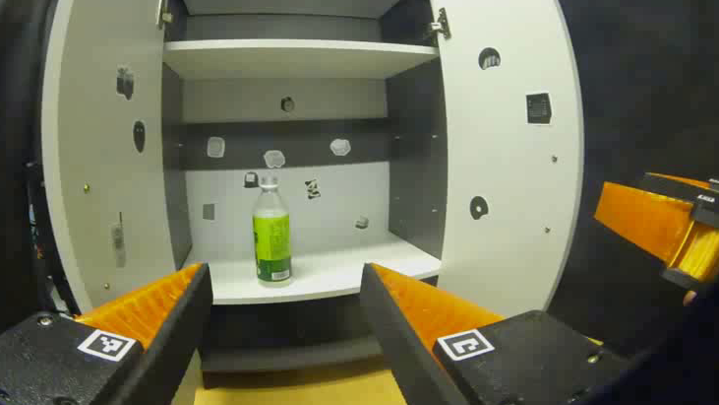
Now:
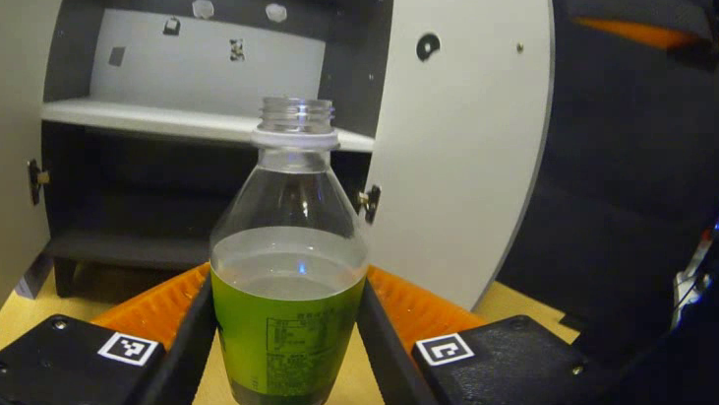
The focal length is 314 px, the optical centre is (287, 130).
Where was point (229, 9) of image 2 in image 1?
[297, 152]
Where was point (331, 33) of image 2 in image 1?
[393, 153]
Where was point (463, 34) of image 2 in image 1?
[508, 197]
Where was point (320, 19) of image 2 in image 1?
[379, 141]
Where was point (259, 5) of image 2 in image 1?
[323, 143]
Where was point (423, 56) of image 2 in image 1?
[475, 215]
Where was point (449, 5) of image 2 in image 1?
[497, 167]
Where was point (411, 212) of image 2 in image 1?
hidden
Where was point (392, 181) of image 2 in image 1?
hidden
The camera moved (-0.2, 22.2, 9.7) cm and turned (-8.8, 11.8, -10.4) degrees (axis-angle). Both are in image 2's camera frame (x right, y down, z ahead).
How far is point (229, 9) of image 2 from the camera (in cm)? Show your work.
Same point in image 1: (297, 152)
Lens distortion: too large to triangulate
Estimated depth: about 59.5 cm
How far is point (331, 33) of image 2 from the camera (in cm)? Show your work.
Same point in image 1: (393, 153)
Lens distortion: too large to triangulate
Estimated depth: about 65.3 cm
